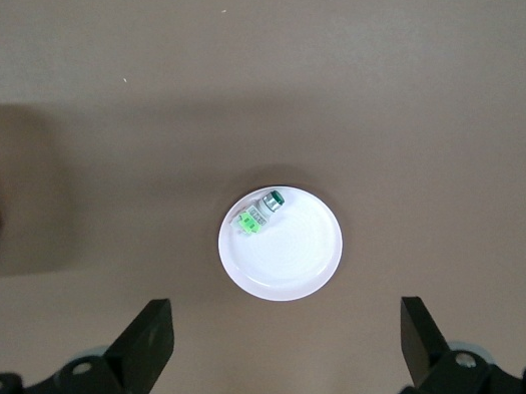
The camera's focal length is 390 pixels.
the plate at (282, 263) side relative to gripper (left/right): Left
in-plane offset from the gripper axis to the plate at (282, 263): Left 3.1 cm and down 14.4 cm
